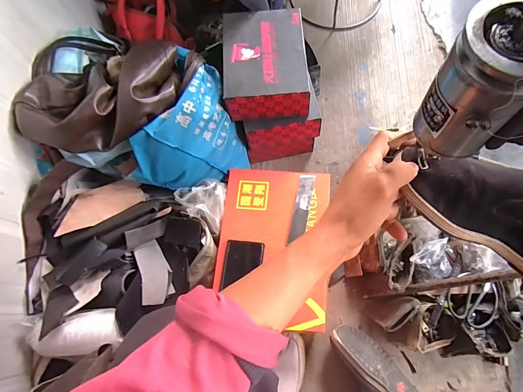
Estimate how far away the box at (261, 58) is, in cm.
66.3
